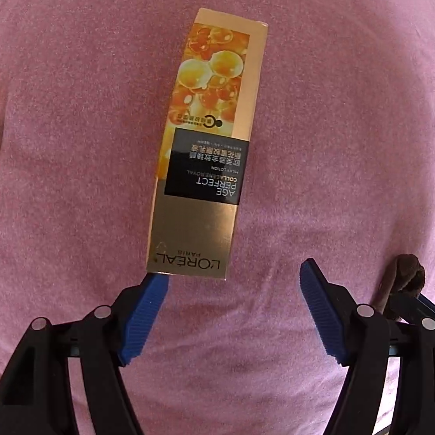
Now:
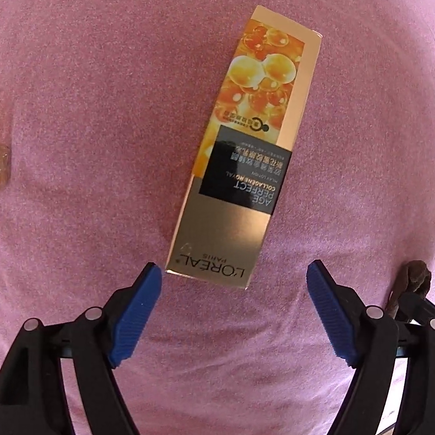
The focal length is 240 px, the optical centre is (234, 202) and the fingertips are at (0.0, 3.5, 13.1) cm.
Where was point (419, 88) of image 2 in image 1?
[397, 73]
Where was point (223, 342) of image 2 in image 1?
[192, 318]
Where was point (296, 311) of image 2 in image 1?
[269, 289]
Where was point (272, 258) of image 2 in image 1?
[242, 228]
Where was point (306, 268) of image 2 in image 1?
[278, 243]
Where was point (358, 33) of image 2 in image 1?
[332, 20]
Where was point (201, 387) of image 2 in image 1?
[173, 371]
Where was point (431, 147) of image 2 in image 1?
[413, 131]
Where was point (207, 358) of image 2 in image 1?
[176, 337]
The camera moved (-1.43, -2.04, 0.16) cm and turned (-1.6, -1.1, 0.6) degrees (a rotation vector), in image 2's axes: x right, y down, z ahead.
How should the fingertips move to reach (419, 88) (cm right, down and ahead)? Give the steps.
Match in image 1: (397, 73)
Lens distortion: too large to triangulate
Depth ≈ 14.5 cm
Right of the camera ≈ 16.2 cm
Down from the camera ≈ -10.0 cm
Offset = (right, down, depth) − fingertips = (16.2, -10.0, 14.5) − (0.0, 3.5, 13.1) = (16.2, -13.5, 1.4) cm
Between the fingers? no
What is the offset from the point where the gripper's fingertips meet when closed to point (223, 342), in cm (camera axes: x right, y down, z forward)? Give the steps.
Match in image 1: (192, 318)
Lens distortion: too large to triangulate
Depth ≈ 13.1 cm
Right of the camera ≈ -0.7 cm
Down from the camera ≈ 8.7 cm
Offset = (right, down, depth) − fingertips = (-0.7, 8.7, 13.1) − (0.0, 3.5, 13.1) = (-0.7, 5.2, 0.0) cm
Between the fingers? no
